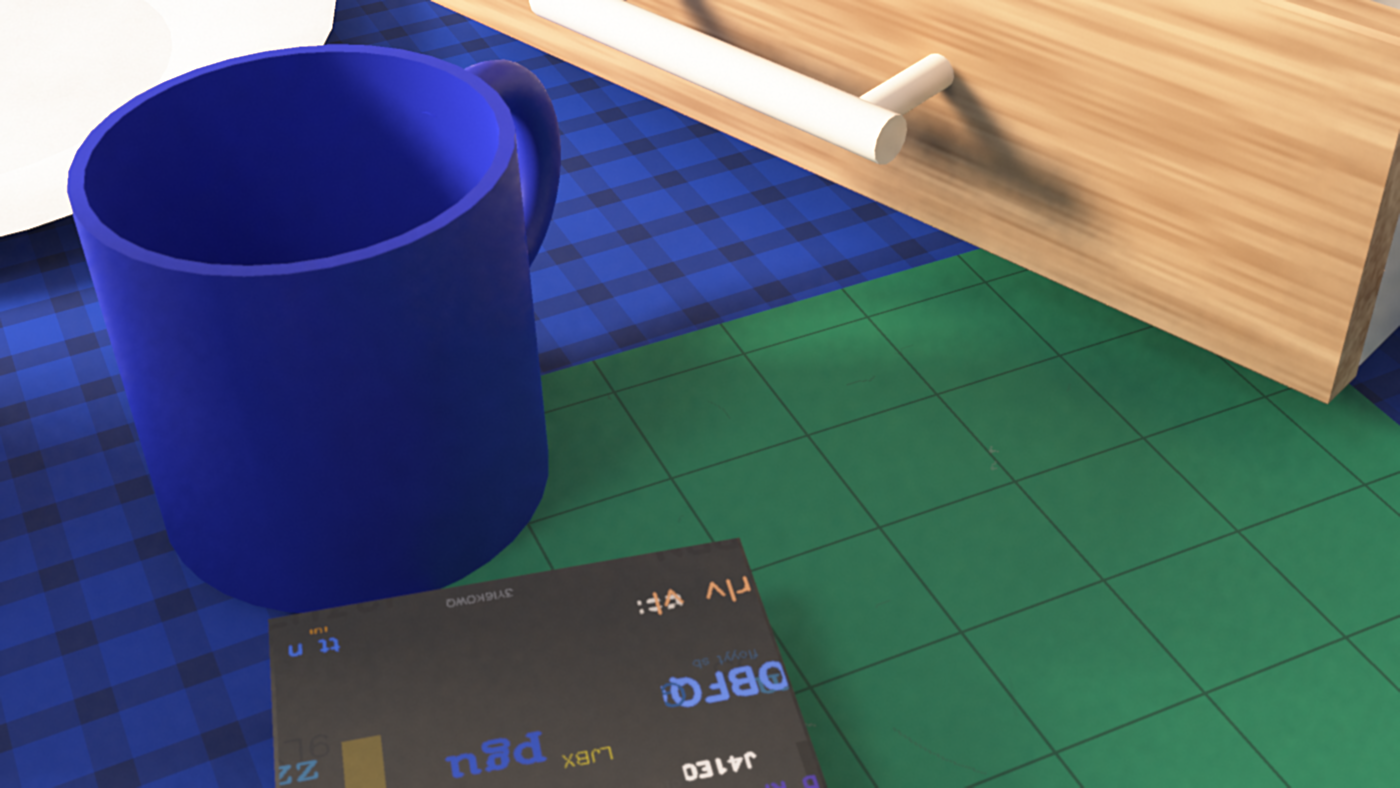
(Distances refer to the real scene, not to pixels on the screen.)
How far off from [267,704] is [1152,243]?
20.1cm

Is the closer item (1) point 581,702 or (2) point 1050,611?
(1) point 581,702

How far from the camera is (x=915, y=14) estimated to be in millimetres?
381

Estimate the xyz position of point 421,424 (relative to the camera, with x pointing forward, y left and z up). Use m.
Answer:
(0.321, 0.051, -0.006)

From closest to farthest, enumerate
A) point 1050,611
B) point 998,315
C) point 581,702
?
point 581,702 → point 1050,611 → point 998,315

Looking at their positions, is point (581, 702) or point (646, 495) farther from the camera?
point (646, 495)

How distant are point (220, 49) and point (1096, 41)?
27.0 cm

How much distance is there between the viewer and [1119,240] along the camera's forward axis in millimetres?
372

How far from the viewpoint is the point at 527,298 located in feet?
1.118

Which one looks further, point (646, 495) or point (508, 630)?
point (646, 495)

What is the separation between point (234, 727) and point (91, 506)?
0.075 meters

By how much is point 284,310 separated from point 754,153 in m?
0.204

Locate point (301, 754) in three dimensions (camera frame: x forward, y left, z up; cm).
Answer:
(28.3, 6.5, -5.8)

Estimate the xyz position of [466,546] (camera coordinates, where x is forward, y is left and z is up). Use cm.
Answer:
(34.5, 4.6, -3.0)

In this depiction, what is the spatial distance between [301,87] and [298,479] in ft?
0.285

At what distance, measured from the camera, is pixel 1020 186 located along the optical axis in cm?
38.4

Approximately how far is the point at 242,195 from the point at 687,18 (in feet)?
0.410

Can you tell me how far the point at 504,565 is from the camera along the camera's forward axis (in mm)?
352

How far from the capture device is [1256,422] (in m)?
0.381

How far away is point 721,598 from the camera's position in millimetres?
308

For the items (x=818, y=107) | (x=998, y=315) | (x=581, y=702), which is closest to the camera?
(x=581, y=702)

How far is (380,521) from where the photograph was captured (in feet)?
1.082

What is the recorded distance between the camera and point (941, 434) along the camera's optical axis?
1.247 feet
